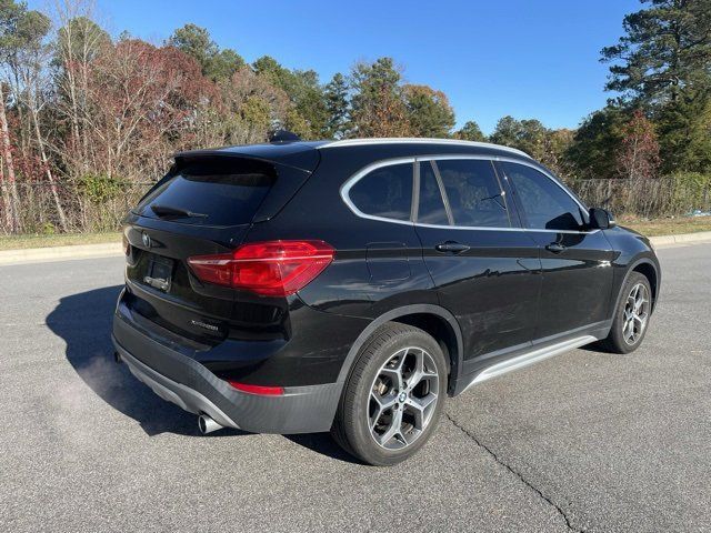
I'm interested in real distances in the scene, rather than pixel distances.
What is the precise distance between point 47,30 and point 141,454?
21866 mm

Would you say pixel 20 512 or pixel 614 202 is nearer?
pixel 20 512

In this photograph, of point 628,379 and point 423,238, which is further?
point 628,379

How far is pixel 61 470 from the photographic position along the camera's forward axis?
111 inches

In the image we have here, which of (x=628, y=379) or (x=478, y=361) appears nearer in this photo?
(x=478, y=361)

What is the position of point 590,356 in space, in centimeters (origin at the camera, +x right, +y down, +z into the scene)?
(216, 83, 481)

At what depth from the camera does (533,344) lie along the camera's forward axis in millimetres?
3682

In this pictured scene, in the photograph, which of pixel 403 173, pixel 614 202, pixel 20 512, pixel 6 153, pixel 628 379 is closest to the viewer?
pixel 20 512

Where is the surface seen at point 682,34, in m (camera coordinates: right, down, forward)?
(22.17, -15.69, 35.41)

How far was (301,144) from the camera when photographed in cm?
303

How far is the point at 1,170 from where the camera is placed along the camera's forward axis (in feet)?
49.3

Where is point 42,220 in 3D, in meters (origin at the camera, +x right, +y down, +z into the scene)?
(-8.89, -1.31, 14.85)

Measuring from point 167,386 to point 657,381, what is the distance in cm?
377

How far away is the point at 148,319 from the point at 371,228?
1.45 m

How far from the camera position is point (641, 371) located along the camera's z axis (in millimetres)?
4469

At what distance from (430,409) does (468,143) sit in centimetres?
180

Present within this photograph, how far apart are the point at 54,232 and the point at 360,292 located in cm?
1495

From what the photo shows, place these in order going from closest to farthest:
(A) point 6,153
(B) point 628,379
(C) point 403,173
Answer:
(C) point 403,173, (B) point 628,379, (A) point 6,153

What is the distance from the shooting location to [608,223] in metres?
4.28

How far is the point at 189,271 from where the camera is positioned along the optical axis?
2729 millimetres

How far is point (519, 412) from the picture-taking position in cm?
362

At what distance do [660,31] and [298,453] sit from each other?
4201cm

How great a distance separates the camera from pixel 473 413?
359 centimetres
